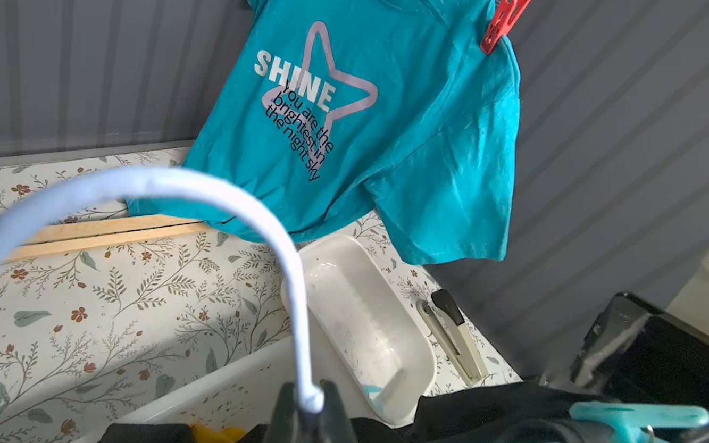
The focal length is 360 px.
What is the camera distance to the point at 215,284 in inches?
19.78

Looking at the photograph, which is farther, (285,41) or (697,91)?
(697,91)

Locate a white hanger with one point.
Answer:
(150, 181)

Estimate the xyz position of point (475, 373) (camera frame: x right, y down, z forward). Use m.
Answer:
(0.196, 0.235, 0.649)

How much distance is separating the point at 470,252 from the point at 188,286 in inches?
14.25

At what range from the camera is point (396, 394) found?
0.55 metres

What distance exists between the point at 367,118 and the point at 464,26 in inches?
5.54

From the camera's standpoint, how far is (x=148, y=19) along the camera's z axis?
0.46 meters

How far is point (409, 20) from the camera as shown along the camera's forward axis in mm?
394

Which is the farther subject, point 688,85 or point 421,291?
point 421,291

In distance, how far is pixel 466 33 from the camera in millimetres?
360

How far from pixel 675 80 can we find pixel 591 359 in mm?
524

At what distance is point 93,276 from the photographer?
41.1 cm

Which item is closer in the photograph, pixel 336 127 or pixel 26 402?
pixel 26 402

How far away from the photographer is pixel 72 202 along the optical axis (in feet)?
0.18

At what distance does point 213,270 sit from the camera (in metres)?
0.52

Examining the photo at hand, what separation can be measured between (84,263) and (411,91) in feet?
1.46

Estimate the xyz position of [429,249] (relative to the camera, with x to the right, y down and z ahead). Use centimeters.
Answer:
(7.6, 2.7, 39.4)
